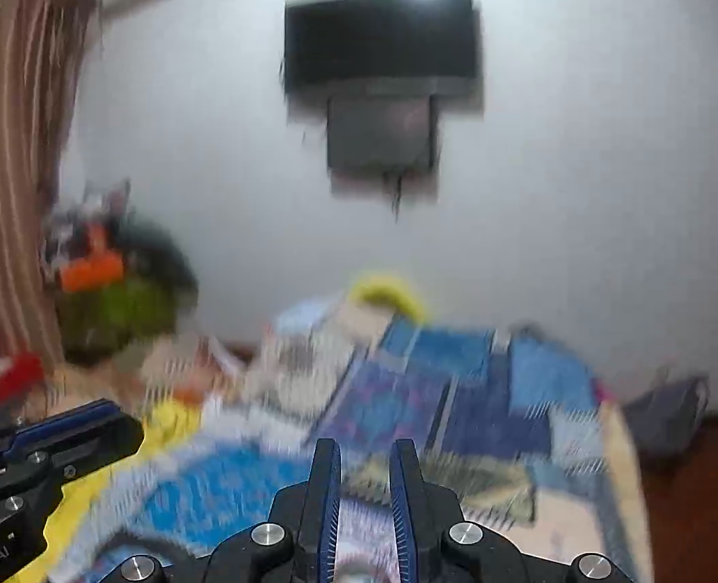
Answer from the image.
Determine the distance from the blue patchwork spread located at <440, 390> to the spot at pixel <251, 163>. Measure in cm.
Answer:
About 132.4 cm
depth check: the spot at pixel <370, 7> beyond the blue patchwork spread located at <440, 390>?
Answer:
Yes
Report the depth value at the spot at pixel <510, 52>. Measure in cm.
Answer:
About 132.2 cm
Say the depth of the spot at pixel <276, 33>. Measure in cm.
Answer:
About 153.1 cm
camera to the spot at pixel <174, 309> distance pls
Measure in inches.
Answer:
About 77.8 in
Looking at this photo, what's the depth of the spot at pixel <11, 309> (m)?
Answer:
About 1.453 m
